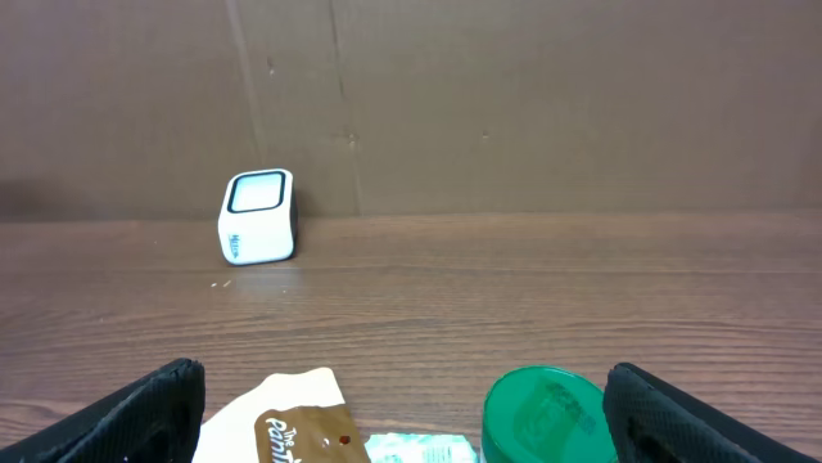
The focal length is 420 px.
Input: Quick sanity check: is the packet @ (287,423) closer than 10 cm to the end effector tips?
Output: no
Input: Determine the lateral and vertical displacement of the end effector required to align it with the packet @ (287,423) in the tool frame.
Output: left 7.9 cm / down 15.4 cm
